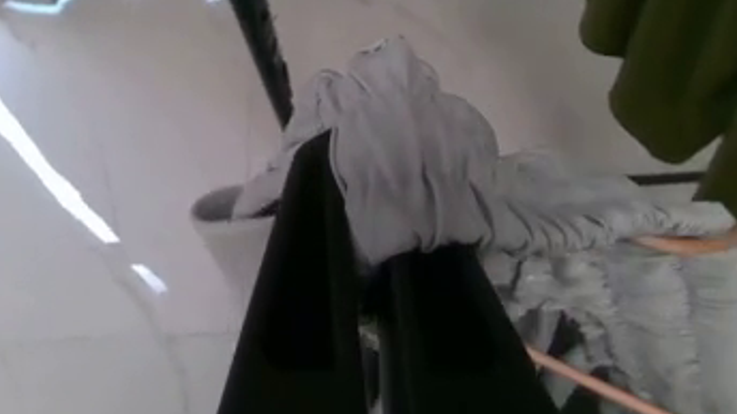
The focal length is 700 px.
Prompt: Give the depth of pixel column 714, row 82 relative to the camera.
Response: 73.7 centimeters

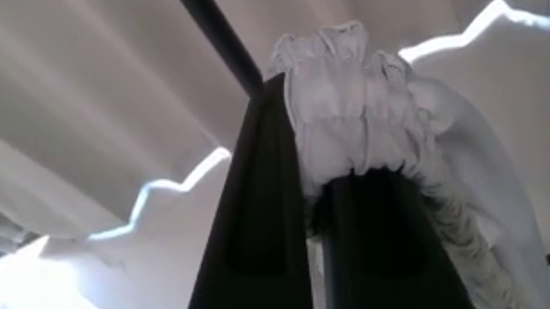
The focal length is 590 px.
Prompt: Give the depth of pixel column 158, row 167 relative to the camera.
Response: 156.3 centimeters

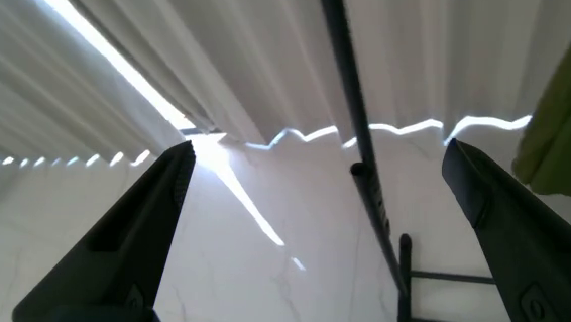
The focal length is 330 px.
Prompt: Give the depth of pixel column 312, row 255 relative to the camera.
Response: 120.9 centimeters

